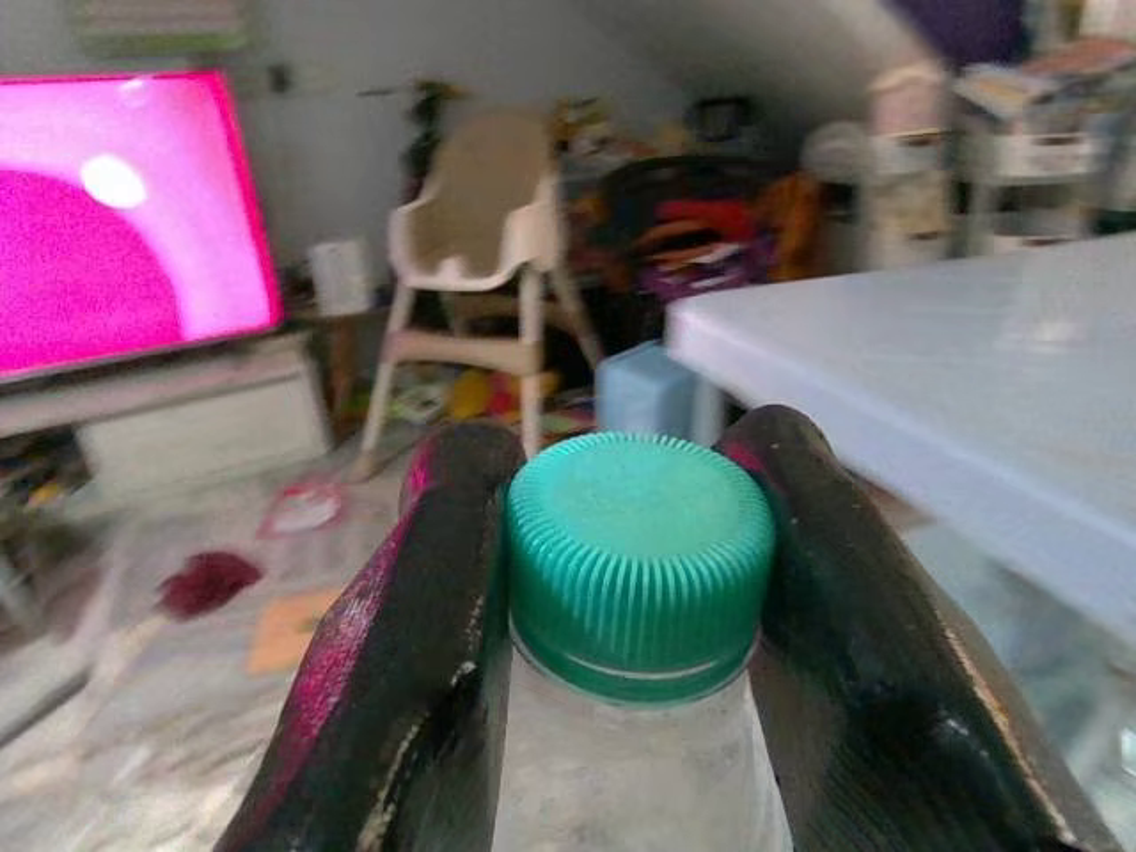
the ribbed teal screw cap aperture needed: 2.6 cm
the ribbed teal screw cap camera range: 7.4 cm
